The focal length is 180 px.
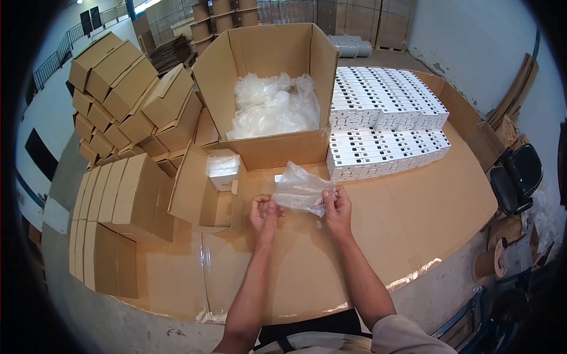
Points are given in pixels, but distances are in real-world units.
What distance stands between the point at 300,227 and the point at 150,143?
560 millimetres

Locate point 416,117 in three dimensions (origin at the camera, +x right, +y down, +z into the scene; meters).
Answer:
(0.434, -0.172, 0.531)

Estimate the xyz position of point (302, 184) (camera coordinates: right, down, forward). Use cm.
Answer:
(1.5, 4.5, 41.3)

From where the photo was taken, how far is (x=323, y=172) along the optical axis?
1.912 ft

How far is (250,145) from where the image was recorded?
1.566 feet

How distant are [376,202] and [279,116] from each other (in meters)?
0.409

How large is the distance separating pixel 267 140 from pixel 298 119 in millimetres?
138

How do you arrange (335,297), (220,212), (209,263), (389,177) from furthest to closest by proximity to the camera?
(389,177) → (220,212) → (209,263) → (335,297)

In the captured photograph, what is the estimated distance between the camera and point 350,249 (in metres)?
0.370

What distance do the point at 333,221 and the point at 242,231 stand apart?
0.813ft

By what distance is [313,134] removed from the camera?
0.481 metres

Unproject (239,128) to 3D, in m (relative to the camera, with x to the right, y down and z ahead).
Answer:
(-0.178, -0.117, 0.545)

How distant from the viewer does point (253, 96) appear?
56.2 centimetres

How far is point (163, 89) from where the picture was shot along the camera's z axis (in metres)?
0.371

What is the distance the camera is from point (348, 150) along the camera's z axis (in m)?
0.516

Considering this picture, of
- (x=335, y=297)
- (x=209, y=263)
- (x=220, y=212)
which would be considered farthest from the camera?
(x=220, y=212)

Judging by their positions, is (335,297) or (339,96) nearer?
(335,297)

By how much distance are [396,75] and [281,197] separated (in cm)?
71.6

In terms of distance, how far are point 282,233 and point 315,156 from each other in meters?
0.251

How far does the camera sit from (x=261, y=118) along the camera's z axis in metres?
0.573

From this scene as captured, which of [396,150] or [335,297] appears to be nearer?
[335,297]

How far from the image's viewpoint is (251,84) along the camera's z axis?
0.529 metres

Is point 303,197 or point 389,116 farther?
point 389,116
